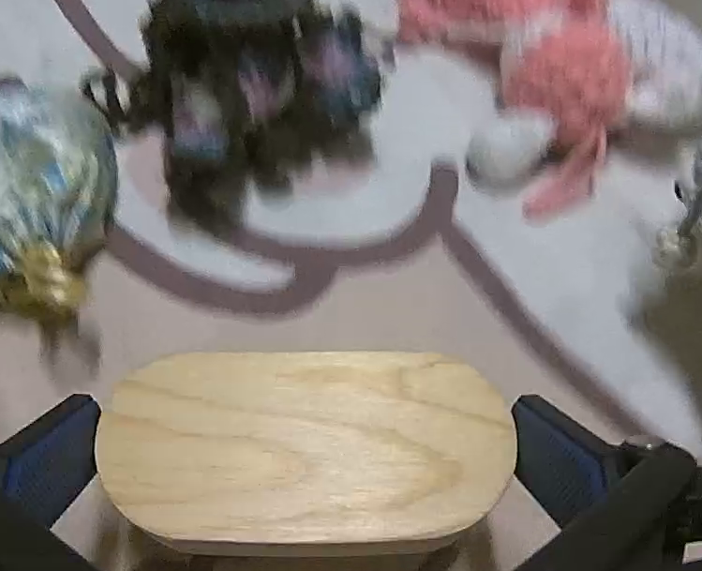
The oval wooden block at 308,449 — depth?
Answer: 13.5 cm
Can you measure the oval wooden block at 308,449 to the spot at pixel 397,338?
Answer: 8.7 cm
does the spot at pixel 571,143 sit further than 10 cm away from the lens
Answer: yes
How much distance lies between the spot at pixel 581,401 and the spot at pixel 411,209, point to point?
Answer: 9.0 cm
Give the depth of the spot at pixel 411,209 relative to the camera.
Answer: 24.7 cm
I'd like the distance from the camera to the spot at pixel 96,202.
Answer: 21.0 cm
